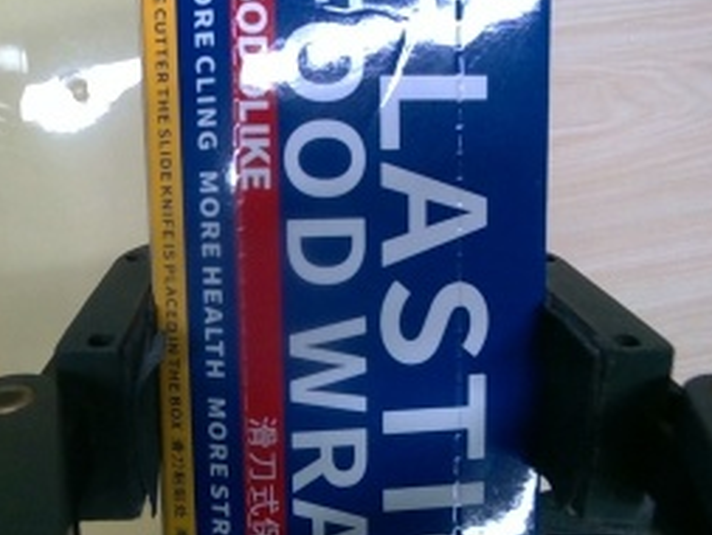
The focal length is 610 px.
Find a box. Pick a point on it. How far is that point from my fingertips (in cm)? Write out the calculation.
Where the fingertips would meet: at (325, 288), depth ~ 11.4 cm
Box: at (350, 26), depth ~ 7.9 cm
Forward = object depth - fingertip depth = 7.9 - 11.4 = -3.5 cm
Right of the fingertips ~ 0.0 cm
Down from the fingertips ~ -3.6 cm
Distance = sqrt(forward**2 + right**2 + down**2) = sqrt((-3.5)**2 + 0.0**2 + (-3.6)**2) = 5.0 cm
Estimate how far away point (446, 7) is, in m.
0.080
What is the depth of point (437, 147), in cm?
8.2
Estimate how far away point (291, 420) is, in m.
0.084
